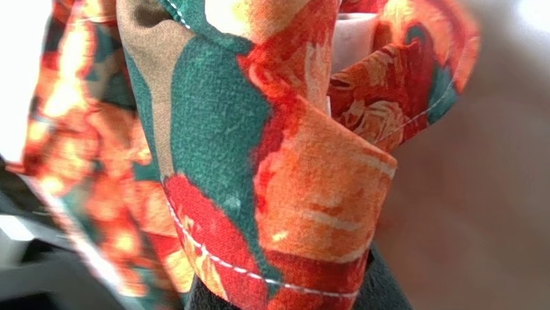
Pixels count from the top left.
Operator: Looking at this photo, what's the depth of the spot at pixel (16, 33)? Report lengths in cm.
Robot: Maybe 47.1 cm.
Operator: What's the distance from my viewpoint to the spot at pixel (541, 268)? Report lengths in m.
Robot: The camera is 0.242 m from the spot at pixel (541, 268).
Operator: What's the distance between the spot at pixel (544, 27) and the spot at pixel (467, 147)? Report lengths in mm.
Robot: Around 69 mm, point to point.
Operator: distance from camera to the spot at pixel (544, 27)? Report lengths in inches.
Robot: Close to 8.9 in.
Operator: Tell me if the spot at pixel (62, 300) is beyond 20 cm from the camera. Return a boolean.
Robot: true
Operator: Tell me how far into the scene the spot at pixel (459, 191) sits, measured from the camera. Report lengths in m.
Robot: 0.257 m, roughly.
